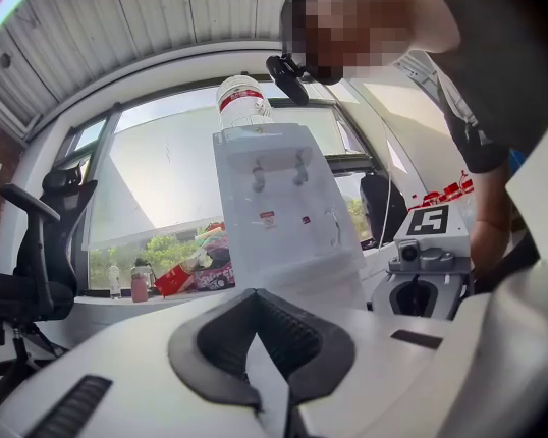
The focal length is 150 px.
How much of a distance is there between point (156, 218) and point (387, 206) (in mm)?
1427

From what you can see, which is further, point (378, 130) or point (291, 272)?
point (378, 130)

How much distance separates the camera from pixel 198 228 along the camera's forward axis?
2.965ft

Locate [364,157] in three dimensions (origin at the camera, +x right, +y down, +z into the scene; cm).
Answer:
(79.3, -52.5, 120.6)

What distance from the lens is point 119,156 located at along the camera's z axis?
3.127 ft

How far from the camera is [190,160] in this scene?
3.399ft

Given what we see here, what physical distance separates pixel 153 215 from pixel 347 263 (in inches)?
45.16

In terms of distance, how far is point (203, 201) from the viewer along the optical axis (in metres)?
0.960

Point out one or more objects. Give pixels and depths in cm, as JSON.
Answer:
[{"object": "big bottle", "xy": [245, 106], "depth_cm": 48.2}]

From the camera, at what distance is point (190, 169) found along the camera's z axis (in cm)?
101.3

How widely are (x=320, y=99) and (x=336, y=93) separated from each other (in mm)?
232

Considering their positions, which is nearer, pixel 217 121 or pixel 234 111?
pixel 234 111

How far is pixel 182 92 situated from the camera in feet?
4.255

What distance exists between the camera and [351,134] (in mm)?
1341

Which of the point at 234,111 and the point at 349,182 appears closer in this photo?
the point at 234,111

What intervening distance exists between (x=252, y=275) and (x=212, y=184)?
2.914 ft

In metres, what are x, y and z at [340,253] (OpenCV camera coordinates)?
(0.145, 0.074, 0.322)

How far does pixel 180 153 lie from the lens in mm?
1044
